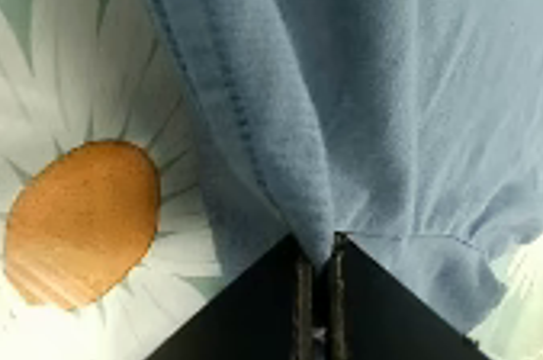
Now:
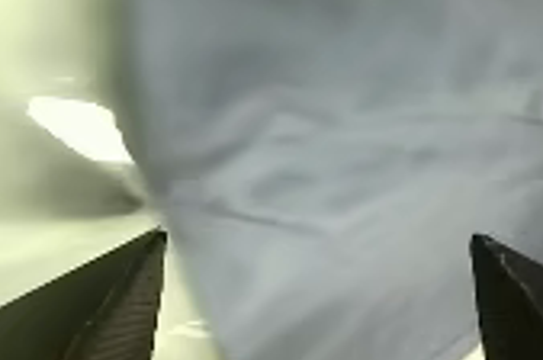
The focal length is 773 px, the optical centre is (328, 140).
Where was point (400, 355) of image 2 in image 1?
out of view
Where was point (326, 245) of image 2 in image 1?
out of view
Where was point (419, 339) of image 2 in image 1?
out of view
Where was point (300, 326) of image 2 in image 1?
out of view
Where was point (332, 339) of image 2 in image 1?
out of view
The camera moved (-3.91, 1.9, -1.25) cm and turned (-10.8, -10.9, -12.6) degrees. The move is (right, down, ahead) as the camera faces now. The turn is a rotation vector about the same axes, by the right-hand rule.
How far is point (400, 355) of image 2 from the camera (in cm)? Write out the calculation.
Match in image 1: out of view, so can't triangulate
Estimated depth ≈ 31.2 cm
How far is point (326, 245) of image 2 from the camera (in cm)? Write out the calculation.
Match in image 1: out of view, so can't triangulate
Estimated depth ≈ 23.1 cm
